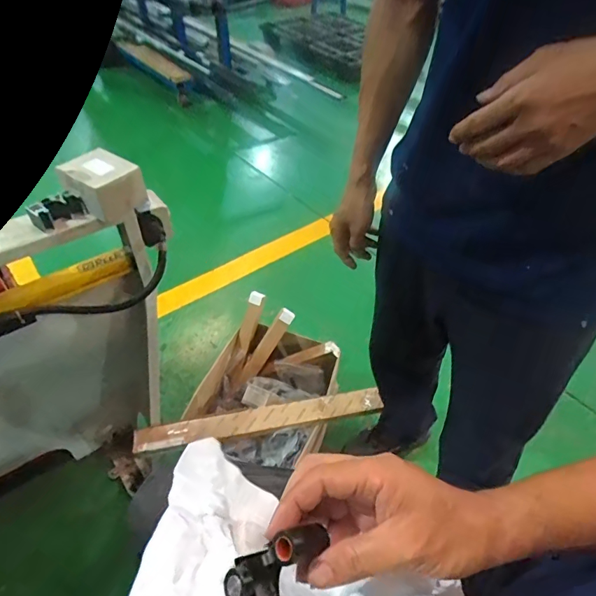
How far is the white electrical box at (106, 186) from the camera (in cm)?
75.3
